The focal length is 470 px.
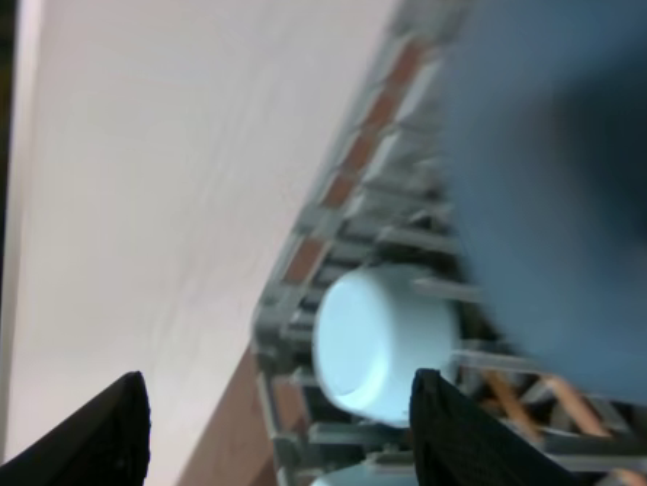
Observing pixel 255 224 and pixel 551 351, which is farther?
pixel 255 224

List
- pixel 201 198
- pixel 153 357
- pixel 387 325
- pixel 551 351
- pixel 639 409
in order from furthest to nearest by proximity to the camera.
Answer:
1. pixel 153 357
2. pixel 201 198
3. pixel 387 325
4. pixel 639 409
5. pixel 551 351

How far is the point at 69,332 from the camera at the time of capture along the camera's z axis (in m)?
0.66

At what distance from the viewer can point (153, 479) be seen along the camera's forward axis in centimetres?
99.6

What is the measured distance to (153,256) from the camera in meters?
0.61

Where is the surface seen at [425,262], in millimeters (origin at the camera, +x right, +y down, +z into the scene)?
(78, 15, 377)

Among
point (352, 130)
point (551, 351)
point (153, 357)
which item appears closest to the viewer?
point (551, 351)

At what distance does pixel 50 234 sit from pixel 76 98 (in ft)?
0.62

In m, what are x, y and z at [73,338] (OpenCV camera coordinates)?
(-0.375, 0.143, 0.670)

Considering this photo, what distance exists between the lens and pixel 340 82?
1.714ft

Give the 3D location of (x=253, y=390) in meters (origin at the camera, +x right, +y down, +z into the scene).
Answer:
(-0.108, 0.226, 0.717)

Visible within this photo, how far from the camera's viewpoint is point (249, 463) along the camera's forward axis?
685 mm

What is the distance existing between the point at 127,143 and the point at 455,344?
39.6 centimetres

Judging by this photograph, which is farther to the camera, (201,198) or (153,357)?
(153,357)

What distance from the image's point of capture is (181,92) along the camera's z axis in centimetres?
48.2

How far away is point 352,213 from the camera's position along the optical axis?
39.9 cm

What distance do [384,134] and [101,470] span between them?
326 mm

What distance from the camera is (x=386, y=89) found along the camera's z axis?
341 mm

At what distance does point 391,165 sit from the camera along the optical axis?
1.225 feet

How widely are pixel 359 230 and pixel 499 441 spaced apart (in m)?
0.34

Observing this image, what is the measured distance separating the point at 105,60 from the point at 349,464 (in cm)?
44.1

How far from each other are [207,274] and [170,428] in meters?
0.41
